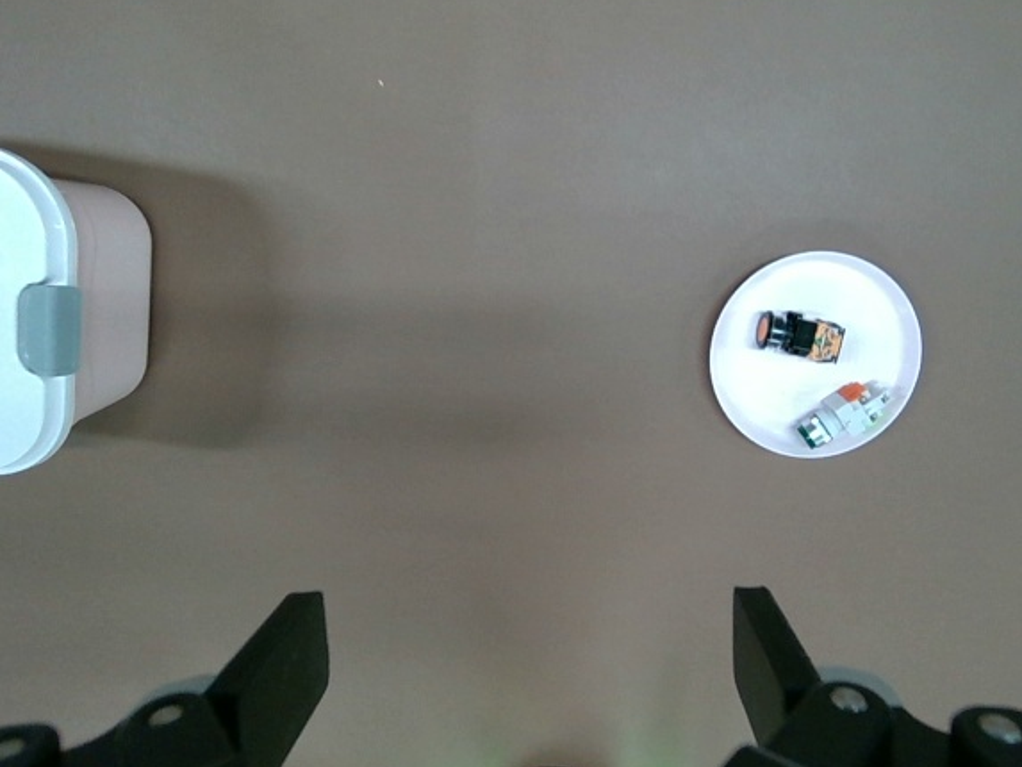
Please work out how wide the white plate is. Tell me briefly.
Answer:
The white plate: about 184 millimetres.
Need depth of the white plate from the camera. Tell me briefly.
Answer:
623 millimetres.
